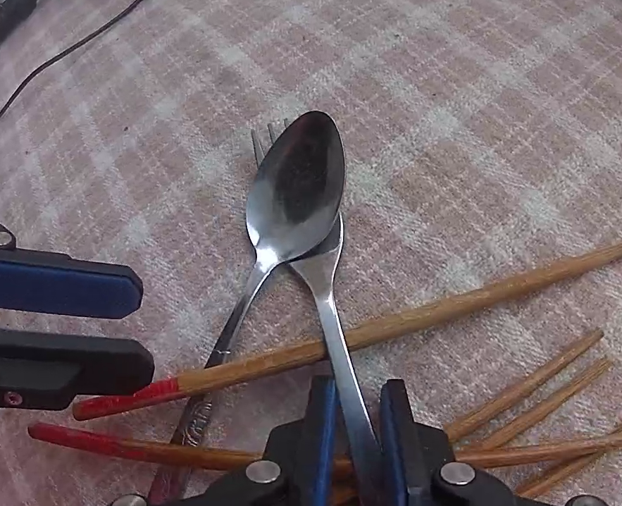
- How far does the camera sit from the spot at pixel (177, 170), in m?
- Its depth is about 0.17 m.
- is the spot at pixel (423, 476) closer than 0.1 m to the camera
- Yes.
